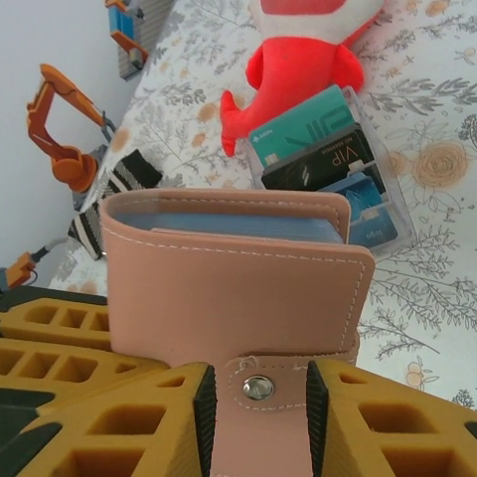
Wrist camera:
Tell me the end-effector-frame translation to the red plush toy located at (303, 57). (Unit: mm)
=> right by 39, then up by 63, then forward by 320
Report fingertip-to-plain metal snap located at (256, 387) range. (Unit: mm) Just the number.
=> 28
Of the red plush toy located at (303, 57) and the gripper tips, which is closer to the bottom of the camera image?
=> the gripper tips
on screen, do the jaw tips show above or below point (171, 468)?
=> above
